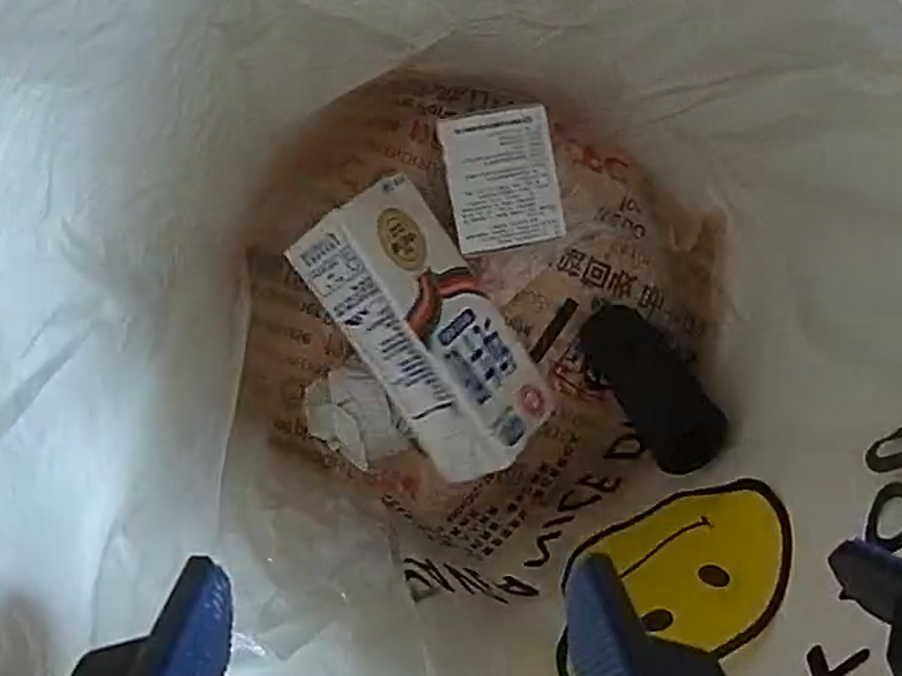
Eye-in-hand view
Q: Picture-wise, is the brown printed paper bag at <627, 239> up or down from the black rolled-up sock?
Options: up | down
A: up
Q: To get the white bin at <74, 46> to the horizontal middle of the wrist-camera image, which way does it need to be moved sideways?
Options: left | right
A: right
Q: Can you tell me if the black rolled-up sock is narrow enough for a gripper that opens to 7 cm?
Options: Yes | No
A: Yes
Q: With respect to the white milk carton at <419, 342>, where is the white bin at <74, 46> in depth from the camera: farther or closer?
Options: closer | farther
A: closer
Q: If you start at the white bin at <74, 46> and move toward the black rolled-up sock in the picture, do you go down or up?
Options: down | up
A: down
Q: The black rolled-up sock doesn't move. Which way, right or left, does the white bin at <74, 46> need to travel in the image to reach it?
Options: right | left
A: right
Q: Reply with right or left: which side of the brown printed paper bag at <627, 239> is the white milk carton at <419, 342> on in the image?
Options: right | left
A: left
